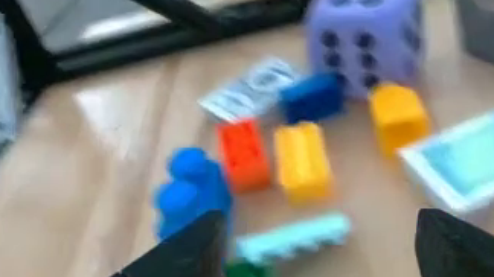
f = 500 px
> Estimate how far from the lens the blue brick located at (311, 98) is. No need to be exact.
403 millimeters
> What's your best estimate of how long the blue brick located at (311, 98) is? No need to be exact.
51 millimeters
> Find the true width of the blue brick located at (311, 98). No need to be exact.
35 millimeters
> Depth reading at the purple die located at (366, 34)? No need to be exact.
377 millimeters
